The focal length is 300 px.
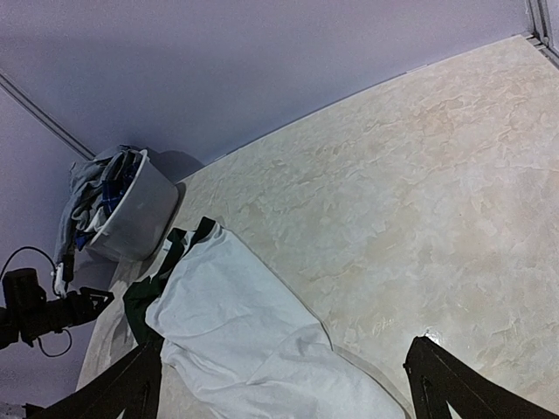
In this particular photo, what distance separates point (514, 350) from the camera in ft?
0.569

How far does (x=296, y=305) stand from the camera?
1.130 ft

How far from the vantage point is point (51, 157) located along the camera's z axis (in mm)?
735

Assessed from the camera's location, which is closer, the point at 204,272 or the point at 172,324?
the point at 172,324

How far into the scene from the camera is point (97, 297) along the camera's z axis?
1.701ft

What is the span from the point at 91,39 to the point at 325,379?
76.8 centimetres

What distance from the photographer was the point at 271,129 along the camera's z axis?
2.202 ft

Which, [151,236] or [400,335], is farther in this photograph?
[151,236]

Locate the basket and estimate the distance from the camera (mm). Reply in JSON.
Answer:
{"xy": [140, 218], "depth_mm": 636}

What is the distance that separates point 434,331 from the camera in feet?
0.757

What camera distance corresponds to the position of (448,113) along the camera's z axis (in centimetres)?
36.1

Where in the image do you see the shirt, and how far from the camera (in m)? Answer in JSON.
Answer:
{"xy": [287, 394], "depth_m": 0.250}

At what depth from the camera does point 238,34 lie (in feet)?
1.601

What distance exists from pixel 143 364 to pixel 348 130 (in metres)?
0.465

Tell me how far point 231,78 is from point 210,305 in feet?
1.450

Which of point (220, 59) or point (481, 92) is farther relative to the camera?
point (220, 59)

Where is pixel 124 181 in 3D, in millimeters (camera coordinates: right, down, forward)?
(-370, -65, 637)

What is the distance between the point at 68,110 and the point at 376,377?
37.79 inches

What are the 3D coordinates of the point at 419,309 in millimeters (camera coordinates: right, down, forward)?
(132, 96, 252)
